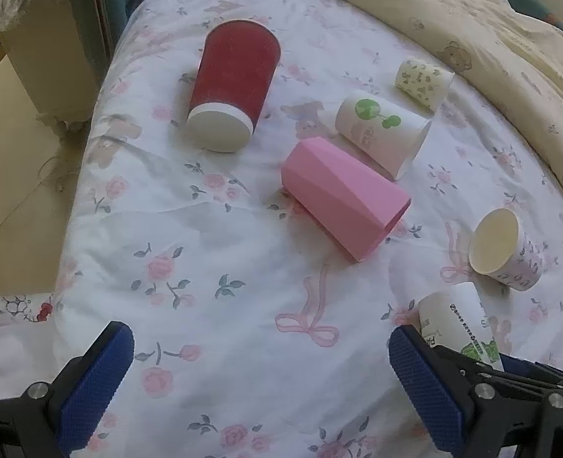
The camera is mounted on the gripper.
<question>Tell me the distance from the viewpoint to pixel [26, 76]. Round it. Spell it out.</question>
<answer>twenty inches</answer>
<question>depth from camera for pixel [194, 63]
Round it. Spell it out.</question>
<answer>twelve inches</answer>
<question>Depth of pixel [154, 94] from the viewer? Round it. Spell it out.</question>
<answer>eleven inches</answer>
<question>I want to know how far pixel [494, 85] is from the camera. Round it. Spell it out.</question>
<answer>fifteen inches</answer>
<question>In this image, which is closer: pixel [149, 327] or pixel [423, 251]?</question>
<answer>pixel [149, 327]</answer>
<question>What's the distance to pixel [160, 224] from the camera position? Round it. Spell it out.</question>
<answer>nine inches</answer>
<question>Now find how far pixel [26, 76] is from pixel [160, 224]. Round it. Spell it out.</question>
<answer>thirty-one inches</answer>
